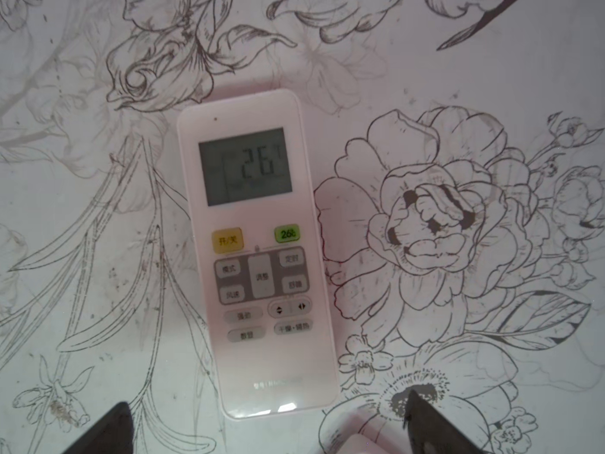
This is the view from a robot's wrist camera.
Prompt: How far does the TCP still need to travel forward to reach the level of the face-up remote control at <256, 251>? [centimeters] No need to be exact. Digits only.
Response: 6

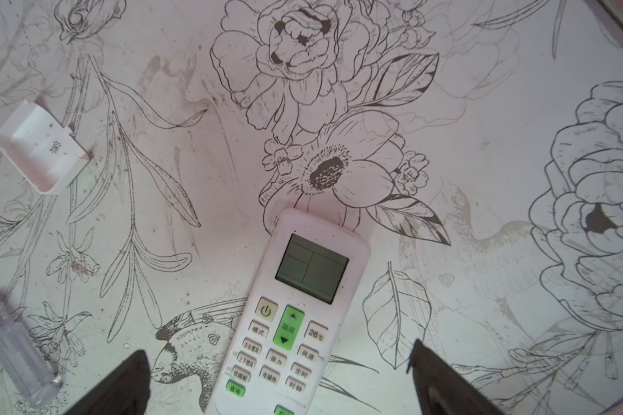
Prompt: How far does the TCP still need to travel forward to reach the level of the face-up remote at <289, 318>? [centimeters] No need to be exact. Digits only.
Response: 5

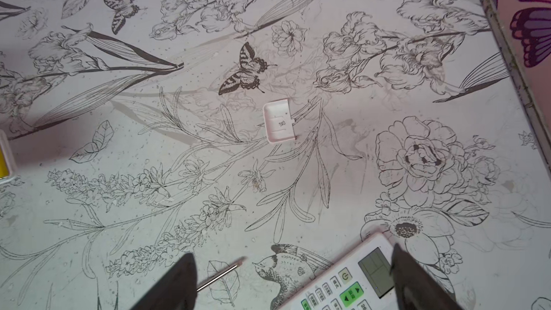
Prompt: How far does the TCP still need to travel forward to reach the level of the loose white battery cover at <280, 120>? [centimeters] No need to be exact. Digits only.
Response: 23

